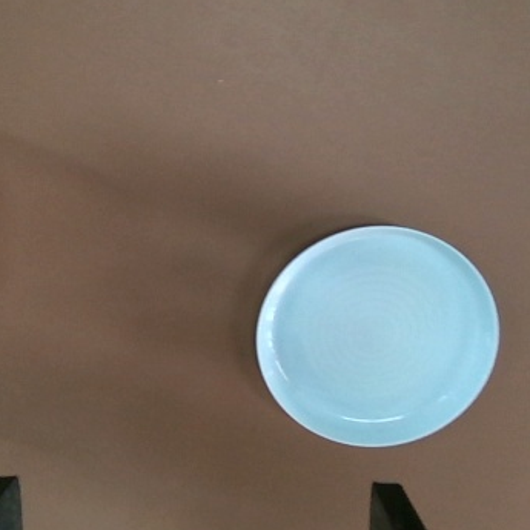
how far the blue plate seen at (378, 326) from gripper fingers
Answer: About 33.1 cm.
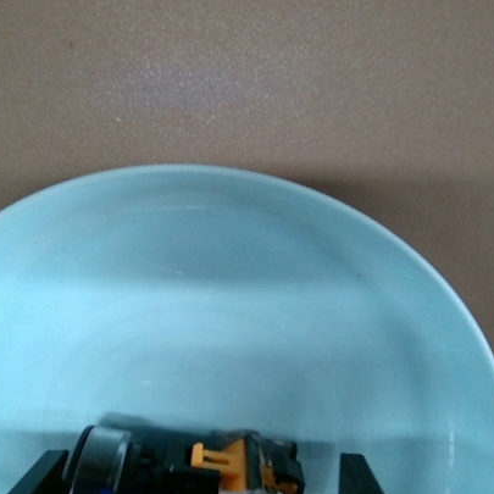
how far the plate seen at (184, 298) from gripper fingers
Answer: About 6.4 cm.
